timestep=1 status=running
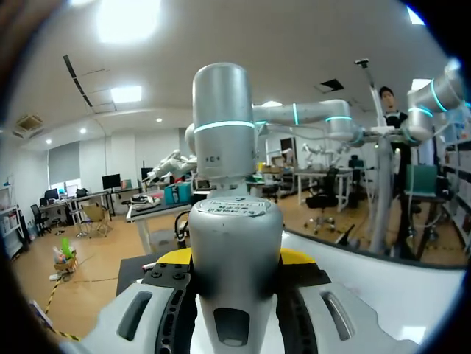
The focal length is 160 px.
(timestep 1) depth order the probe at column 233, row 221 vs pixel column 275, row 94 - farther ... Pixel column 275, row 94.
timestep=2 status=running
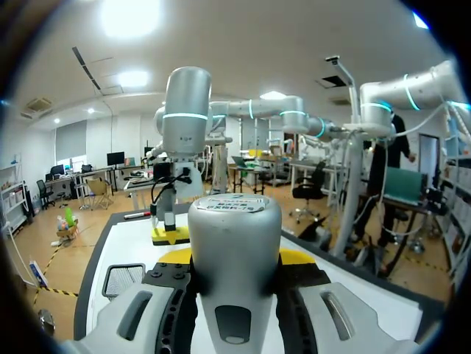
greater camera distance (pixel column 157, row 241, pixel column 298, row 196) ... Pixel column 298, row 196.
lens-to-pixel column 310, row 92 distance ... 3.21 metres.
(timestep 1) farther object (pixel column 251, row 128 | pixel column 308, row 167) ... Pixel column 308, row 167.
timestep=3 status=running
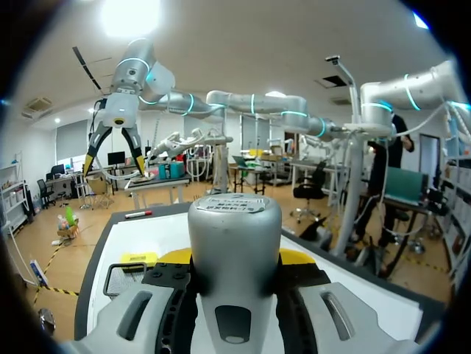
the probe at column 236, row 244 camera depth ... 0.07 metres.
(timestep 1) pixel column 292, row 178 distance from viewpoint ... 4.56 metres.
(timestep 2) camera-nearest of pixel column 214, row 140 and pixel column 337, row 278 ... Pixel column 337, row 278.
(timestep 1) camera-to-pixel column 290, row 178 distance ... 4.62 metres.
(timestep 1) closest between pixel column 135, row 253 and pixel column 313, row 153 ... Pixel column 135, row 253.
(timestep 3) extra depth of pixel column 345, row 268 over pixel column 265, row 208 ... 0.22 metres.
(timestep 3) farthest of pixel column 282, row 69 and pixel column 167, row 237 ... Pixel column 282, row 69.
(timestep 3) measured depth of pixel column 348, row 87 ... 2.41 metres.
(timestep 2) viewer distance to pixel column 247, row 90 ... 3.53 metres.
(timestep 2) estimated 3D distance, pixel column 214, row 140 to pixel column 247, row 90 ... 2.39 metres.
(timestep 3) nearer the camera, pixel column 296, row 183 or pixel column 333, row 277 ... Pixel column 333, row 277.
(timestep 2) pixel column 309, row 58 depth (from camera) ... 1.75 metres.
